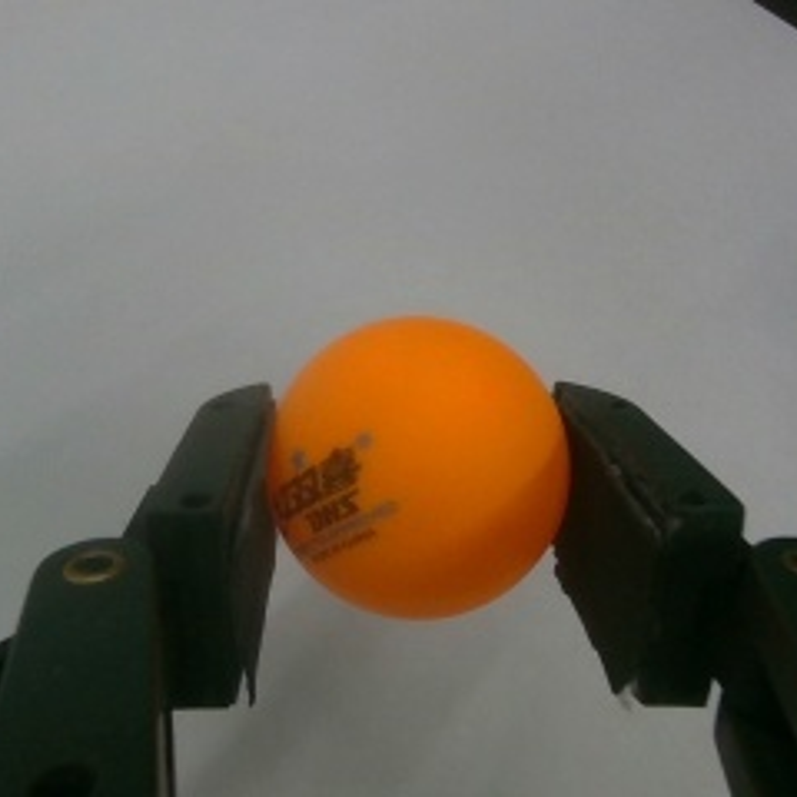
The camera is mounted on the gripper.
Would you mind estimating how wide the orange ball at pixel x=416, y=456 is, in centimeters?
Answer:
Best guess: 3.3 centimeters.
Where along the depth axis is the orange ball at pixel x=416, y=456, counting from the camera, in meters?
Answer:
The camera is 0.069 meters from the orange ball at pixel x=416, y=456.
